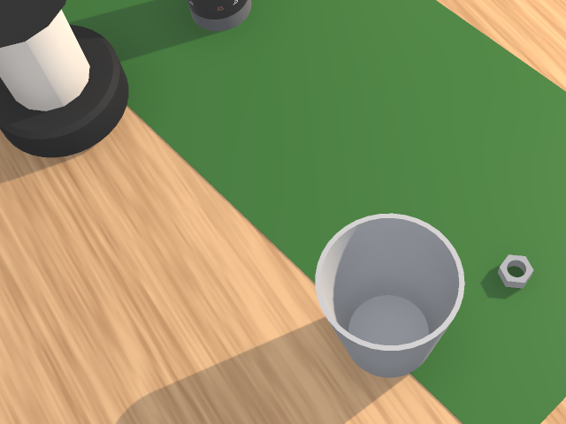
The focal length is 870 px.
closer to camera: the cup seen at 389,291 or point 286,87? -> The cup seen at 389,291.
Estimate, in the real 3D scene, the distance from point 58,117 to the cup seen at 389,291. Report lengths in inches. -> Roughly 10.8 inches.
From point 87,94, how far is the nut seen at 519,263, in inches? -> Roughly 13.2 inches.
Need the farther of point 25,32 and point 58,117 from the camera. -> Point 58,117.
What's the depth of the nut seen at 519,263 in this frame, in inches? -> Roughly 23.1 inches.
